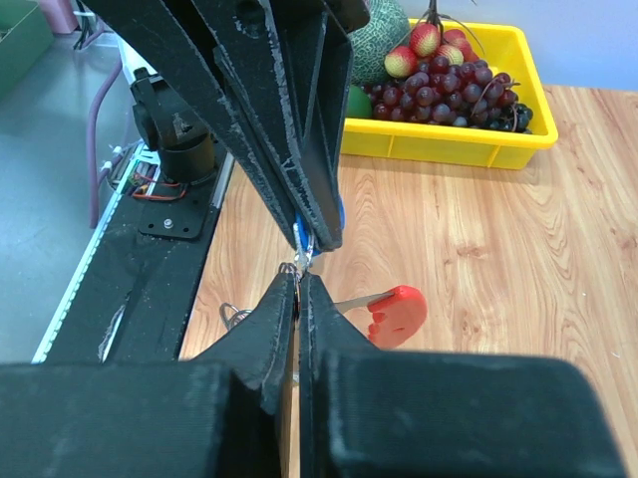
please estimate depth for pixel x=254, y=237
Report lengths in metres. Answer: 0.474 metres.
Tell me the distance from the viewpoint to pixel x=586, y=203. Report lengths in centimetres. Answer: I'd say 52.4 centimetres.
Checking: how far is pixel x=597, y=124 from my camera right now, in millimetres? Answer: Depth: 607 millimetres.
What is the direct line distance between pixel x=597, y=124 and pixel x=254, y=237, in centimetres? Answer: Estimated: 50.2 centimetres.
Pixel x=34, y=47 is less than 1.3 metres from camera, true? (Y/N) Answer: Y
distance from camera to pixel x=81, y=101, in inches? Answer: The camera is 23.1 inches from pixel x=81, y=101.
